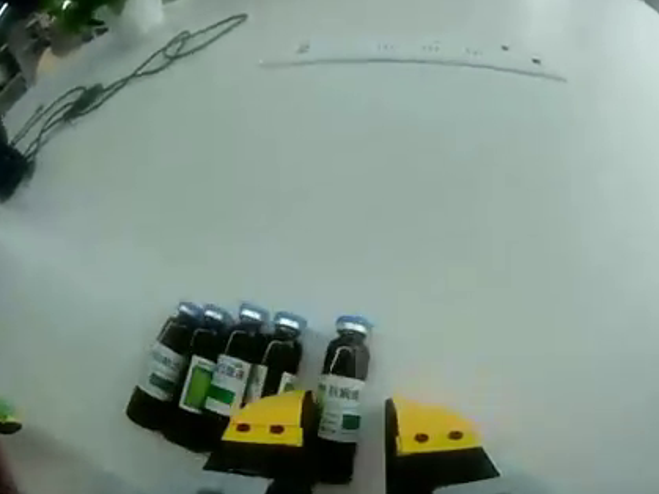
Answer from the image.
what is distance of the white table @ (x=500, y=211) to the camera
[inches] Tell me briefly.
Relative to the camera, the white table @ (x=500, y=211) sits at a depth of 6.3 inches.
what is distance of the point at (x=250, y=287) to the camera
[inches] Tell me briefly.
Relative to the camera, the point at (x=250, y=287) sits at a depth of 6.6 inches.
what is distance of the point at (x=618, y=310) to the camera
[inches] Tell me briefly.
Relative to the camera, the point at (x=618, y=310) sits at a depth of 4.5 inches.
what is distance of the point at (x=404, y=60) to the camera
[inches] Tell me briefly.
Relative to the camera, the point at (x=404, y=60) sits at a depth of 10.1 inches.
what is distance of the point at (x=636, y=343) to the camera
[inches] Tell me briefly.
Relative to the camera, the point at (x=636, y=343) sits at a depth of 4.1 inches.
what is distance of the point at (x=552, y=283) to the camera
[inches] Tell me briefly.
Relative to the camera, the point at (x=552, y=283) sits at a depth of 5.2 inches.
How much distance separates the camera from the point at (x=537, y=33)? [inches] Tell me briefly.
Looking through the camera, the point at (x=537, y=33) is about 10.3 inches away.
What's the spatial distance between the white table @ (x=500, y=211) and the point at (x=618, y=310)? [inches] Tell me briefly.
The distance separating the white table @ (x=500, y=211) and the point at (x=618, y=310) is roughly 3.3 inches.
